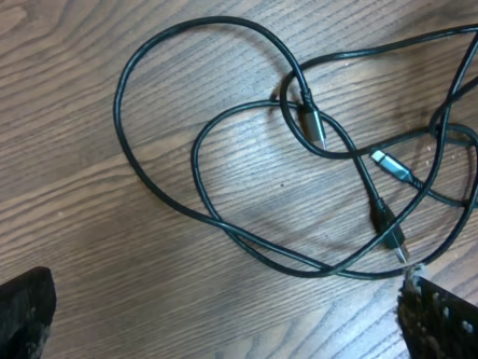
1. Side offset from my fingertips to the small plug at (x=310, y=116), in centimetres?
That's 5.4 cm right.
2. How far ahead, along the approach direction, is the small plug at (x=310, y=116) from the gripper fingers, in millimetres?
Around 162 mm forward.
